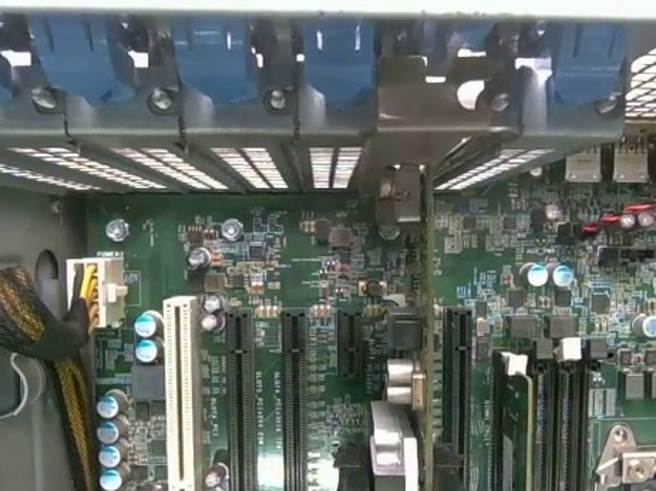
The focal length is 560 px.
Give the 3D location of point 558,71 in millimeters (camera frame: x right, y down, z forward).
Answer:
(39, -29, 94)

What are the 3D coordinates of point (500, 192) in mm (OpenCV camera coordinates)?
(67, -20, 215)

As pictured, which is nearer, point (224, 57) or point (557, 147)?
point (224, 57)

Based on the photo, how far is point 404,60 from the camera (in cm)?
10.4

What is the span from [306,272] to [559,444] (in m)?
0.121

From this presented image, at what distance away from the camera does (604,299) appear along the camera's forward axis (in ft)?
0.705

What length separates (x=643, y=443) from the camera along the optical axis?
21.4 cm

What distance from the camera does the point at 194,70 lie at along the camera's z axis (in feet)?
0.307

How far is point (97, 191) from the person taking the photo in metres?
0.203

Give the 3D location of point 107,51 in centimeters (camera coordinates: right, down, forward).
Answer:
(-3.4, -3.0, 9.1)

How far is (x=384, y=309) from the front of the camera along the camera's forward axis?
21.4 centimetres

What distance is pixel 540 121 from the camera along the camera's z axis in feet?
0.345

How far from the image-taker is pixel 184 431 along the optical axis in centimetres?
20.2

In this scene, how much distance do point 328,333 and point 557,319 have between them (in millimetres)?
89

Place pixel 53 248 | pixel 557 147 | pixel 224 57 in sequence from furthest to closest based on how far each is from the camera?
pixel 53 248
pixel 557 147
pixel 224 57

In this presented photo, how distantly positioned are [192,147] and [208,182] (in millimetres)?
62

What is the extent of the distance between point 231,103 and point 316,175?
0.063 m

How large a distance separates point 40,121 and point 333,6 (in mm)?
67

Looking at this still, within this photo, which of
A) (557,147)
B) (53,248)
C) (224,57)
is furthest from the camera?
(53,248)

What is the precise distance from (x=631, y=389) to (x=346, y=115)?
0.174 meters

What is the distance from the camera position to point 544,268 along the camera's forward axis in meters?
0.214

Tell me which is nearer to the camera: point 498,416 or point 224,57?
point 224,57
